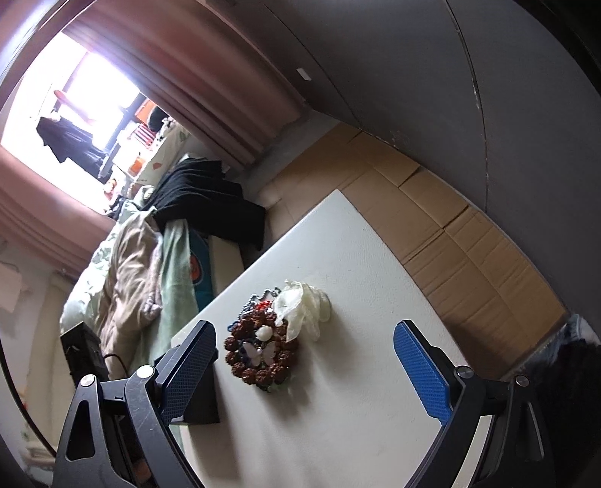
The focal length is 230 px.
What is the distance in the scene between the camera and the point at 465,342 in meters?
0.439

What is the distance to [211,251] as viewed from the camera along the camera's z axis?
84.6 cm

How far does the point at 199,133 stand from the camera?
1294 mm

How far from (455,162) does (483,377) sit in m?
0.577

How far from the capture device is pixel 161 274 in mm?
602

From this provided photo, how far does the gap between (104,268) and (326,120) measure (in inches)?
67.94

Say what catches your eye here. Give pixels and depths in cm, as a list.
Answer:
- table (338,435): 15.9 cm

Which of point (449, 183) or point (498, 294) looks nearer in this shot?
point (498, 294)

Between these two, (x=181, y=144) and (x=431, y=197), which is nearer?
(x=431, y=197)

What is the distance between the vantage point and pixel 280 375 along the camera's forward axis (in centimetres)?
21.2

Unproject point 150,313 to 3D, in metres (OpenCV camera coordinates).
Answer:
(-0.388, 0.172, 0.493)

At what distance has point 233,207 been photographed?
3.402 ft

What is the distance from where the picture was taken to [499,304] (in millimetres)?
418

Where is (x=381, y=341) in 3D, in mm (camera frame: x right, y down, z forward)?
(71, 85, 184)

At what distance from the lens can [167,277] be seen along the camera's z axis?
58.8 centimetres

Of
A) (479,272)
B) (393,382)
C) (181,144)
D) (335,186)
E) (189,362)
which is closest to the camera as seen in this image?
(189,362)

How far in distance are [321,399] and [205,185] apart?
1107 mm

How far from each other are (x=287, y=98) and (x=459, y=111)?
1.296m
